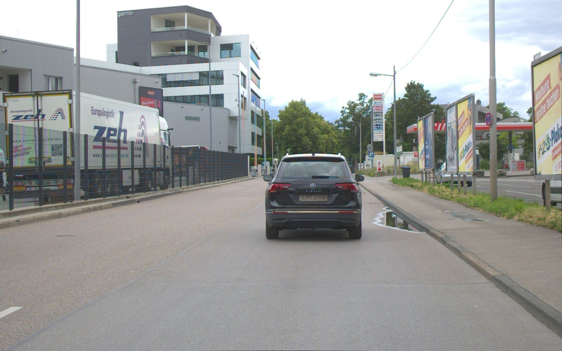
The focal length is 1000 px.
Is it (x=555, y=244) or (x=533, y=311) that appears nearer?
(x=533, y=311)

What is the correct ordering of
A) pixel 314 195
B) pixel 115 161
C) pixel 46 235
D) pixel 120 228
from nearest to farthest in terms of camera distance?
pixel 314 195 < pixel 46 235 < pixel 120 228 < pixel 115 161

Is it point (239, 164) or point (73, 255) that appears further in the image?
point (239, 164)

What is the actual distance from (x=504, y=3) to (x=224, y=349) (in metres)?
22.9

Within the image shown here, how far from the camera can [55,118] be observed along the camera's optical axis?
119ft

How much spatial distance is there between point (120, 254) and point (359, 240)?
15.5ft

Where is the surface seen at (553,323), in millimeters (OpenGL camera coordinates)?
(2513, -1385, -9201)

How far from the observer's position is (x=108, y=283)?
1227 centimetres

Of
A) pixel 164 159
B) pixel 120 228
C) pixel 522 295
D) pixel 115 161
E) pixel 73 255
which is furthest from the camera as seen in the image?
pixel 164 159

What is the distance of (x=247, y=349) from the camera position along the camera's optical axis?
8.16 m

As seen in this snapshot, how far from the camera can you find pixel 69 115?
36385mm

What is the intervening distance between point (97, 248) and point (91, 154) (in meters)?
14.6

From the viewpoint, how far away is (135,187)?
3798 centimetres

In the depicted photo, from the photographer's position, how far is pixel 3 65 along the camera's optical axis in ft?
206

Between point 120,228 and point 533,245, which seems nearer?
point 533,245

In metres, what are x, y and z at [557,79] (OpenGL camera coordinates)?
(6.13, 2.02, -22.09)

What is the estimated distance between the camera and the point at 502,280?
39.7 ft

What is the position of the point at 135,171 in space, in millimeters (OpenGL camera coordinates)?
(-5441, 12, -38028)

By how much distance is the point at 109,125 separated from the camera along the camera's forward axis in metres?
39.6

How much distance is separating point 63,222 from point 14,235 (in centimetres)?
457

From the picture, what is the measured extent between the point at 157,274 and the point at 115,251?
3.40 metres

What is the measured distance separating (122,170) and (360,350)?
2841cm

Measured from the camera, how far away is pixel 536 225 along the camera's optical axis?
20.1m
